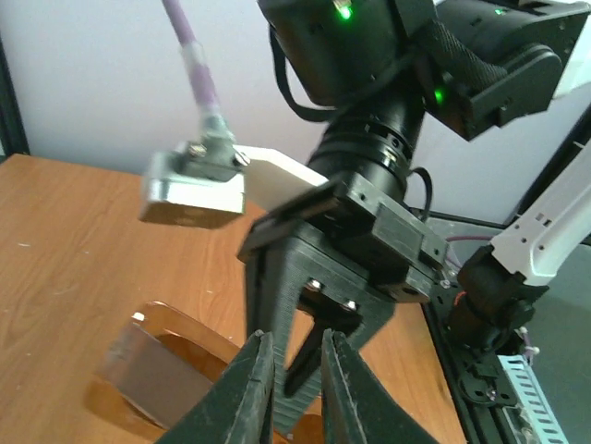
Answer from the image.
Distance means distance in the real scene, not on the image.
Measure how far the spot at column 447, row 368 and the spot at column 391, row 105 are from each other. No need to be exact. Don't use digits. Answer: forty centimetres
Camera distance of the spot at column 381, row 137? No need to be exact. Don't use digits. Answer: nineteen centimetres
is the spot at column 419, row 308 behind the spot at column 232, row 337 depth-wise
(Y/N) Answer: Y
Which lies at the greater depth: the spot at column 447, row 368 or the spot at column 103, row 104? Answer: the spot at column 103, row 104
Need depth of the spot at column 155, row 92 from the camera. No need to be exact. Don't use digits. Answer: sixty-one centimetres
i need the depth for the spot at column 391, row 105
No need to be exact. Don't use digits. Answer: twenty centimetres
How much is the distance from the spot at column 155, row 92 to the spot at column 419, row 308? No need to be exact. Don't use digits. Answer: fifty-five centimetres
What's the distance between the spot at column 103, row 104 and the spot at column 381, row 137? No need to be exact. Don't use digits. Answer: fifty-nine centimetres
